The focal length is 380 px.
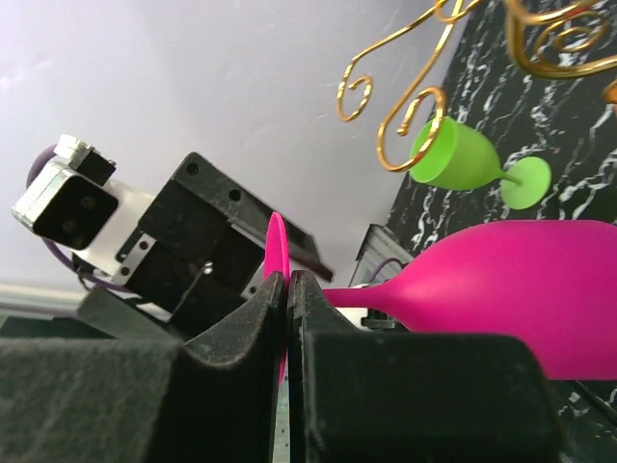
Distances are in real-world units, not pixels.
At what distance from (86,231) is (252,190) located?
0.530 m

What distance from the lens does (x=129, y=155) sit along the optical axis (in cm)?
67.4

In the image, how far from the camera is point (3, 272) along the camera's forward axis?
2.293 ft

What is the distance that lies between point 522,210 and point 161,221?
18.66 inches

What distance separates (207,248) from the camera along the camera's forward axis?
0.252m

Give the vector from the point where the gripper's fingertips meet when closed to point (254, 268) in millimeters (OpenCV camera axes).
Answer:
(-30, 7, 116)

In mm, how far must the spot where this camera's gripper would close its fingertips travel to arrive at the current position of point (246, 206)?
94

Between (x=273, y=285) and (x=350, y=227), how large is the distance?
2.415 ft

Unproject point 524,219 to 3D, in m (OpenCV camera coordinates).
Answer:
(0.293, -0.021, 0.512)

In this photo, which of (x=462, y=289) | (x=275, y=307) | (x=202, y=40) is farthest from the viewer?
(x=202, y=40)

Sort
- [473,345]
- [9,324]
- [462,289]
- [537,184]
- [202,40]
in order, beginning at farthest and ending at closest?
1. [9,324]
2. [202,40]
3. [537,184]
4. [462,289]
5. [473,345]

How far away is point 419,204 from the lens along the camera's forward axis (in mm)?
725

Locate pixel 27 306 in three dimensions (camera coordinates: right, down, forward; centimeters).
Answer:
(-52.4, 13.2, 69.7)

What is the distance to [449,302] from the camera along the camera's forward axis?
0.148m

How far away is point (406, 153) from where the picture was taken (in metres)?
0.809

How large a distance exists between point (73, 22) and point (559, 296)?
722mm

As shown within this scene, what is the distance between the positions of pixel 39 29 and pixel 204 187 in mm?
555

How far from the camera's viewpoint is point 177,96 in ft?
2.149

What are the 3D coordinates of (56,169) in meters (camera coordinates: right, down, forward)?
(-0.147, -0.038, 0.218)

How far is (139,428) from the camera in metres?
0.029

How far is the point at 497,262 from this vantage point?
13.8 cm

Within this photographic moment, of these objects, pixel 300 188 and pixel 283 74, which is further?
pixel 300 188

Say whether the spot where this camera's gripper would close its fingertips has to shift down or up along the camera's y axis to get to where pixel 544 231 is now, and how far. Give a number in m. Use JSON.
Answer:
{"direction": "up", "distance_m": 0.018}

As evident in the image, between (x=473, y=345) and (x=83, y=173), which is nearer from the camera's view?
(x=473, y=345)

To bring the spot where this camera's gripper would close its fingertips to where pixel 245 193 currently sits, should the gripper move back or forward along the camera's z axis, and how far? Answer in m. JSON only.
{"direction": "forward", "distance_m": 0.086}

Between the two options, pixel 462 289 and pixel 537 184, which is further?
pixel 537 184

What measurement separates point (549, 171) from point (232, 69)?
1.707 feet
